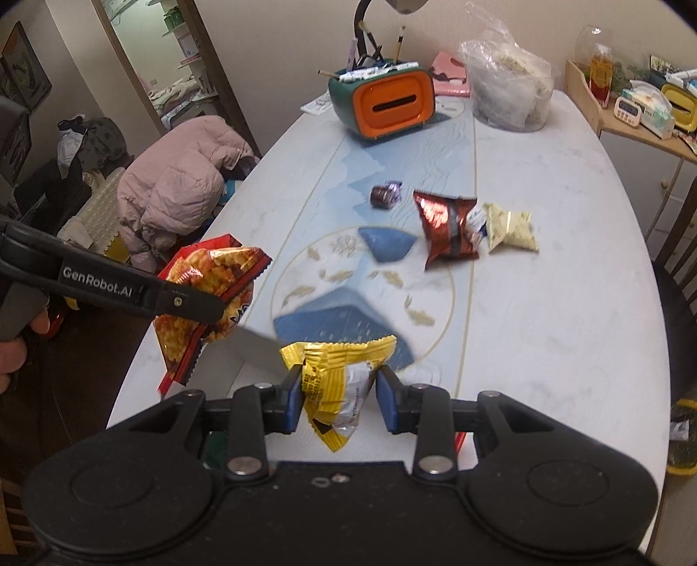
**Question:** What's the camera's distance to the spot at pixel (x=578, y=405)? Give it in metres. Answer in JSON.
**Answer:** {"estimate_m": 0.27}

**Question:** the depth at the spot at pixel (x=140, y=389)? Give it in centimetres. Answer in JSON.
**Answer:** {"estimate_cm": 42}

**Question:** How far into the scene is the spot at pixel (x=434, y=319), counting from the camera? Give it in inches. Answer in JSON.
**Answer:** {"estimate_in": 15}

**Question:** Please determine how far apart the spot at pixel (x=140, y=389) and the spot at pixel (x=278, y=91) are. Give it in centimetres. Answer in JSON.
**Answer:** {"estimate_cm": 115}

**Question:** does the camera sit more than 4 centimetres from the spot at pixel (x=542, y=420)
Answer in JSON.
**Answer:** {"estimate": true}

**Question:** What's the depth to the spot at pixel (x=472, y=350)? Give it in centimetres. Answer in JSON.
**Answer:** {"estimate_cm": 35}

